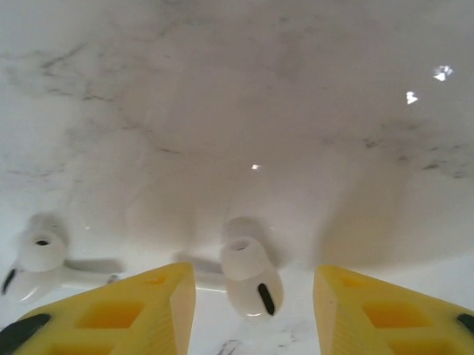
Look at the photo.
the white earbud at [38, 271] L/R	left
the white earbud at [38, 271] z-depth	0.099 m
